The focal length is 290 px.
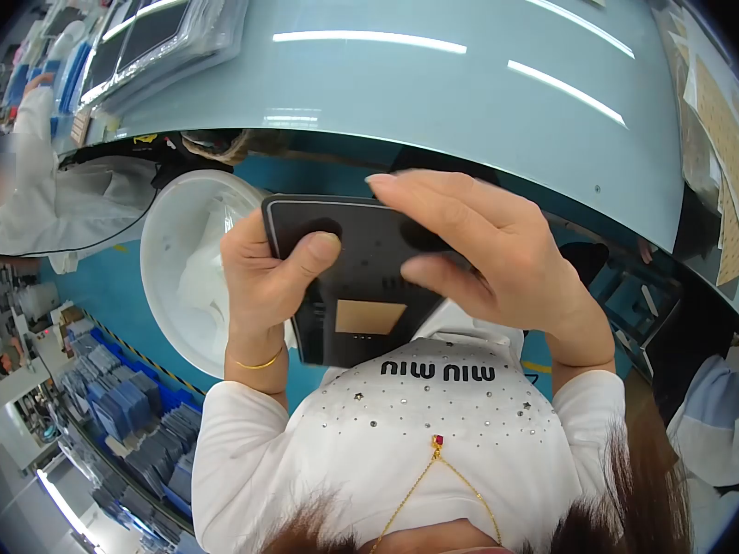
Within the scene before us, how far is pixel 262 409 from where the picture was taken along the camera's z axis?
10.40 inches

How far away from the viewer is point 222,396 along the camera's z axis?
0.252 metres

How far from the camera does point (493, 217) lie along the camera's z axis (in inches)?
5.00

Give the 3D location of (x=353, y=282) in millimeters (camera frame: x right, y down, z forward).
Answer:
(-17, 7, 312)

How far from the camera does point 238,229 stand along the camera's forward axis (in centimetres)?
15.1

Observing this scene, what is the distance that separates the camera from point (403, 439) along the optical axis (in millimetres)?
185

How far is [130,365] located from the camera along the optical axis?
1553 mm

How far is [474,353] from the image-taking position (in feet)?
0.833

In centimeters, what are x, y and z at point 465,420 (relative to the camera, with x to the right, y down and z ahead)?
(7.9, 11.5, 19.9)

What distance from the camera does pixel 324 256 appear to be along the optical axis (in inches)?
6.08

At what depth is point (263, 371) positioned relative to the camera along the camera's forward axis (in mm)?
278

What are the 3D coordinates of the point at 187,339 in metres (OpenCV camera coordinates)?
(-0.524, 0.174, 0.681)
